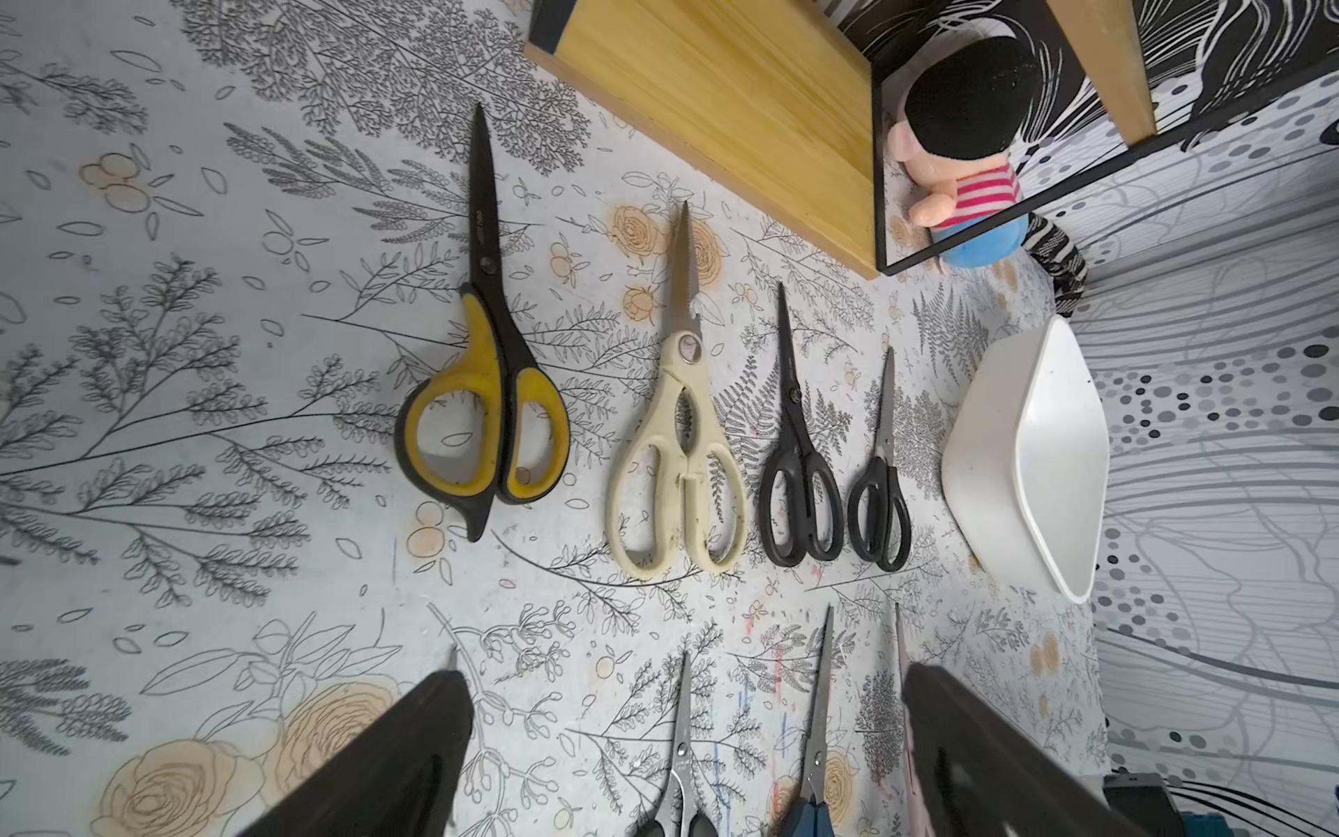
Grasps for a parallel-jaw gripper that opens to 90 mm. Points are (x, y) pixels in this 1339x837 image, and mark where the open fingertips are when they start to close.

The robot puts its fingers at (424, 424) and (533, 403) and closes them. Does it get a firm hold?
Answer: No

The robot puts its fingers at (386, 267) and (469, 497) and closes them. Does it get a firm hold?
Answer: No

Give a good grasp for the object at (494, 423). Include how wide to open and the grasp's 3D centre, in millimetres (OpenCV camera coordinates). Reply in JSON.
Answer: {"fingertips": [[367, 436], [571, 395]], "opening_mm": 81, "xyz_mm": [-80, -3, 194]}

